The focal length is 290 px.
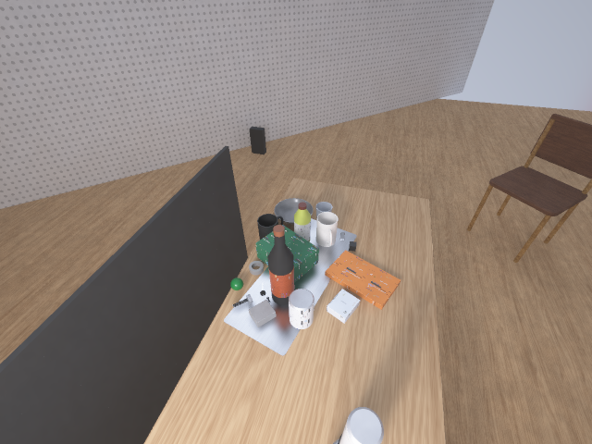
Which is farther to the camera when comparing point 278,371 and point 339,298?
point 339,298

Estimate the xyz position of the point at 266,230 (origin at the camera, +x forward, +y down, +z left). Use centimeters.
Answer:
(109.9, 3.3, 10.9)

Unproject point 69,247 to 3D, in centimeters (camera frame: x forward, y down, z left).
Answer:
(224.1, 19.3, 172.0)

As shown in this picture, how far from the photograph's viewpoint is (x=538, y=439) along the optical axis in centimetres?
131.2

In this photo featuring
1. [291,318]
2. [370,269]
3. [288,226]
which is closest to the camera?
[291,318]

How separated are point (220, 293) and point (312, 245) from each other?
37.08 inches

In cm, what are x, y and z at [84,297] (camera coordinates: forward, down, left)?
(86.3, 22.1, 61.9)

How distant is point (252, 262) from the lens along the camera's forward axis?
3.503 feet

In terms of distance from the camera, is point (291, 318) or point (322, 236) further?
point (322, 236)

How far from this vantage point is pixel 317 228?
3.654 feet

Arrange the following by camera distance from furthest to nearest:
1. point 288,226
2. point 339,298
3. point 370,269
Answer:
1. point 288,226
2. point 370,269
3. point 339,298

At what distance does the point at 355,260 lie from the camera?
1066 mm

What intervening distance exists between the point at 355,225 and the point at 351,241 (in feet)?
0.437

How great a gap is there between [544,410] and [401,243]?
1137 mm

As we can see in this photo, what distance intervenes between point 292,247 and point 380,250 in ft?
1.147

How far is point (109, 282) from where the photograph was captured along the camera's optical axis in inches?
37.08

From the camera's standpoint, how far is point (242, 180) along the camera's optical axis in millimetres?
2910

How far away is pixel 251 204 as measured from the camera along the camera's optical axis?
2617 millimetres

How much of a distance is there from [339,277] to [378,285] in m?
0.133

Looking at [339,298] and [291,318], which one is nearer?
[291,318]

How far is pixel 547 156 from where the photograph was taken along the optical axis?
2043 millimetres

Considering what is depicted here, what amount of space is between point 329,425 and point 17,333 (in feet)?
6.532

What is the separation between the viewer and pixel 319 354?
0.832 m
